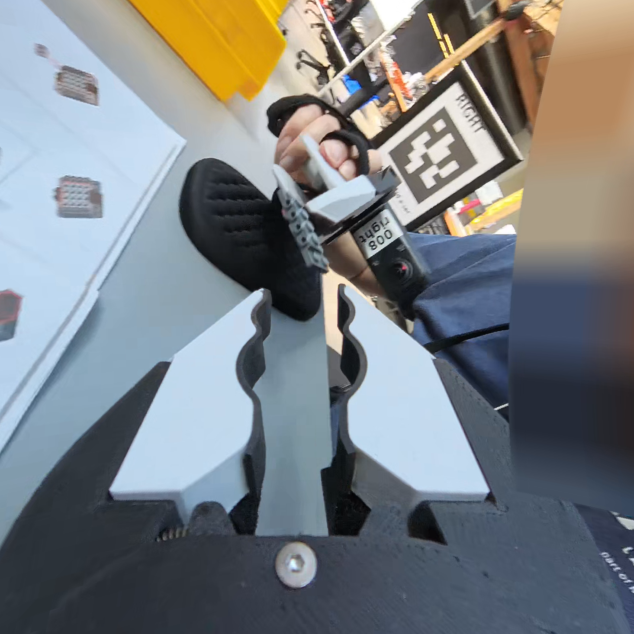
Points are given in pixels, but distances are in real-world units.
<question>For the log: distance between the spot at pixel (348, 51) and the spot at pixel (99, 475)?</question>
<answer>458.0cm</answer>
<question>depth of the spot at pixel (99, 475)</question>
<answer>6.5cm</answer>
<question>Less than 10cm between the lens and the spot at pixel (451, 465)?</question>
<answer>yes</answer>
